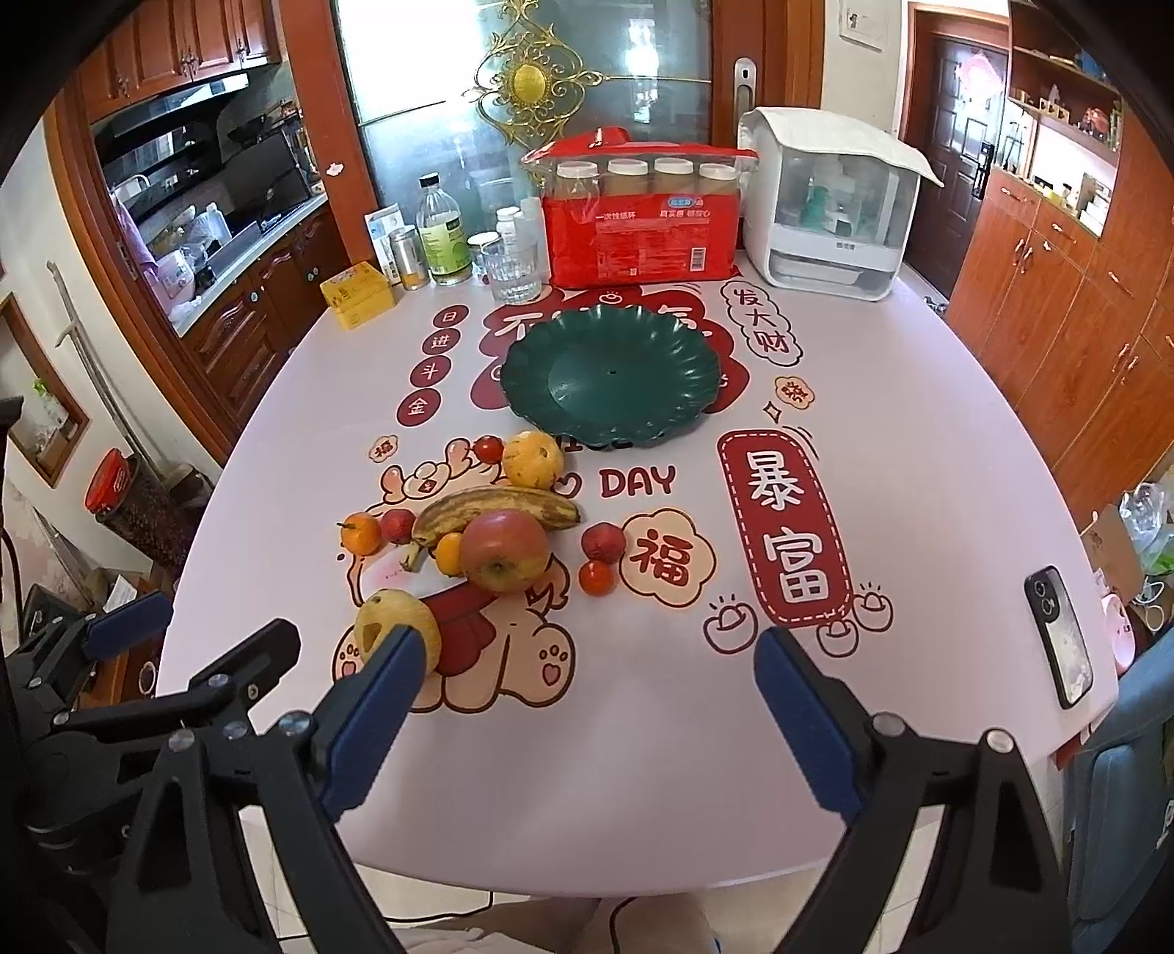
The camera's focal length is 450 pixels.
Question: Adding atmospheric haze in post, where far objects fade toward gray, which of the apple at pixel 505,551 or the red package at pixel 639,235 would keep more of its original color?
Answer: the apple

Question: If the red package at pixel 639,235 were set centered on the apple at pixel 505,551, would some of the apple at pixel 505,551 still show around it when seen from above?
Answer: no

Question: If you resized a life-size image of the red package at pixel 639,235 to match the actual dimensions of the apple at pixel 505,551, would you be shrinking it?
Answer: yes

Question: Were the two exactly the same model, which would appear bigger in this gripper's view, the red package at pixel 639,235 or the apple at pixel 505,551?
Answer: the apple

